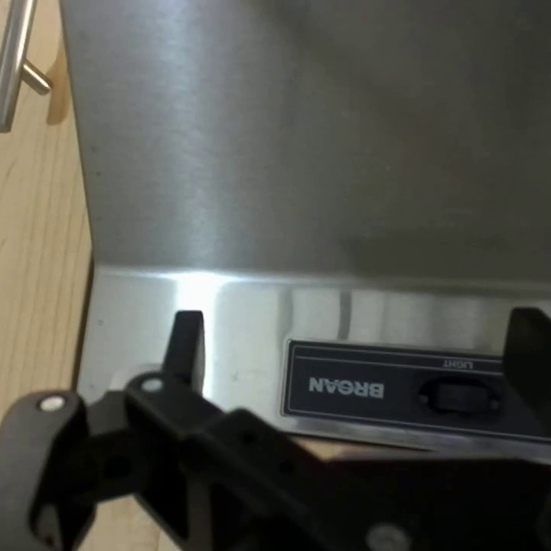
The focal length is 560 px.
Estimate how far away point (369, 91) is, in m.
0.156
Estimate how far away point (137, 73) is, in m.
0.165
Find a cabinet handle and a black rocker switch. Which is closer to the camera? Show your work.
Cabinet handle: at (17, 71), depth ≈ 28.0 cm
Black rocker switch: at (452, 395), depth ≈ 21.4 cm
Compare the depths: 21.4 < 28.0
Answer: black rocker switch
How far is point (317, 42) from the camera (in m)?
0.146
